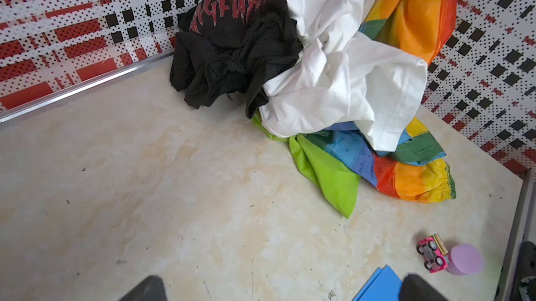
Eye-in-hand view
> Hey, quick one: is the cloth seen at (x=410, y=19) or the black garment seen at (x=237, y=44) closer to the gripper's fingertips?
The cloth
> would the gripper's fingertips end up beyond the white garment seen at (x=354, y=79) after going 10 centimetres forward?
No
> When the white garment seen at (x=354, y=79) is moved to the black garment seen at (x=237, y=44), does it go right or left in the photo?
Left
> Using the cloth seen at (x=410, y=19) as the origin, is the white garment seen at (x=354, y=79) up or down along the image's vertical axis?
Down
